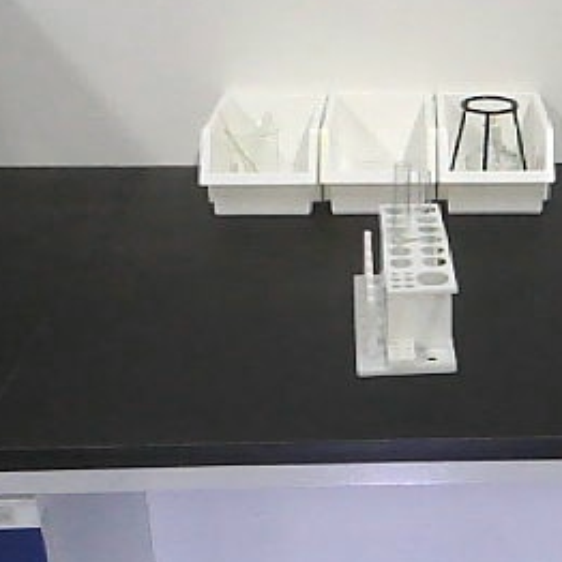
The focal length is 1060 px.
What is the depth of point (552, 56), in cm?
154.9
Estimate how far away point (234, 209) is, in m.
1.41
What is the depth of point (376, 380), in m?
1.04
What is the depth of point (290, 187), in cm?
139.4
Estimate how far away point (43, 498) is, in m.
1.00
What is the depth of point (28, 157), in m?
1.61
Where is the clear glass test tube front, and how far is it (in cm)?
(402, 204), 117.2 cm
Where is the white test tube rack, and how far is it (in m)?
(402, 320), 1.069 m
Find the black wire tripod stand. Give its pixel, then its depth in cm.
(466, 108), 154.8 cm
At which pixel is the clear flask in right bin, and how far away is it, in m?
(503, 151), 1.527 m
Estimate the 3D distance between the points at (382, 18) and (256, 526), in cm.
73.8
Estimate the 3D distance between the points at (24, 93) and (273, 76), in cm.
37.3
